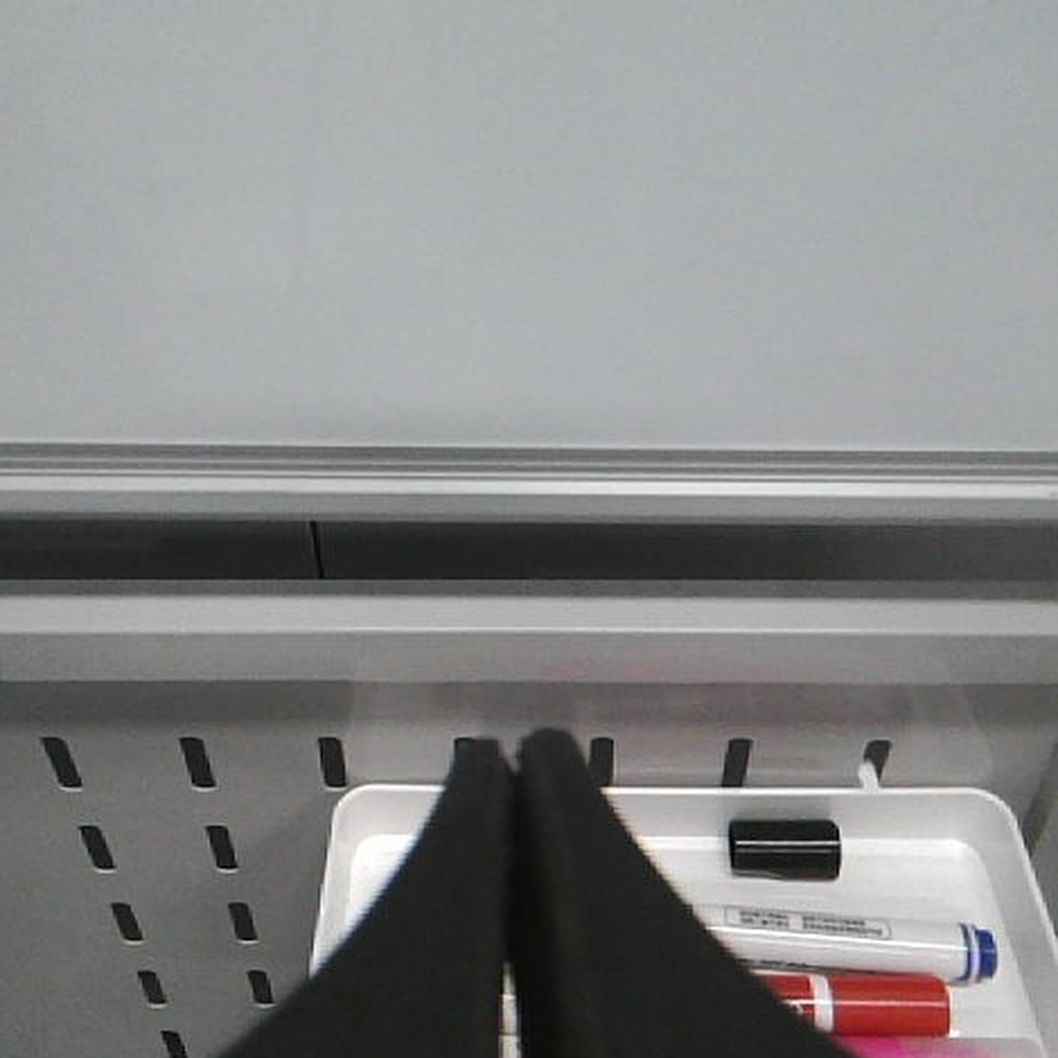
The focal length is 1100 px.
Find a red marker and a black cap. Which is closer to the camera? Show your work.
Red marker: pixel (867, 998), depth: about 28.6 cm
Black cap: pixel (786, 849), depth: about 32.2 cm
Depths: 28.6 < 32.2
Answer: red marker
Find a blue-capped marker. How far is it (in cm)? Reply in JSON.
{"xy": [856, 930], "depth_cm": 30.4}
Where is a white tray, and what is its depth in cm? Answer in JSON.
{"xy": [1025, 847], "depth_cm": 31.1}
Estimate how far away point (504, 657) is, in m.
0.29
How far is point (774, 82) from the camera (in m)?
0.20
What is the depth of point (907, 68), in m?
0.20
